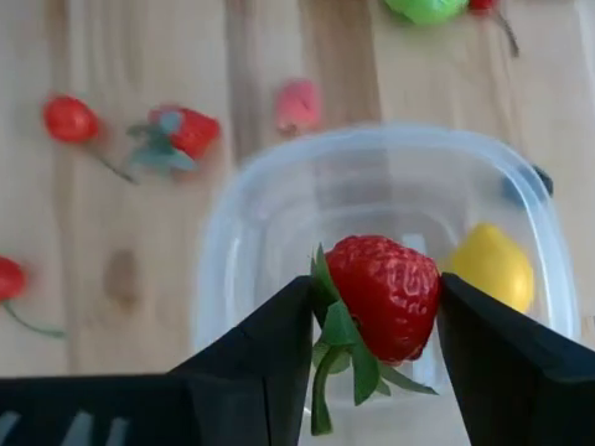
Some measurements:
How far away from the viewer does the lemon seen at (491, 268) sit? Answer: 17.9 centimetres.
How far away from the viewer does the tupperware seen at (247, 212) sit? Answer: 22.9 centimetres.
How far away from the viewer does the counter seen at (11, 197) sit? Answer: 24.5 centimetres.
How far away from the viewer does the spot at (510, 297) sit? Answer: 17.5 centimetres.
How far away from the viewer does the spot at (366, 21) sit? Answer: 25.2 centimetres.
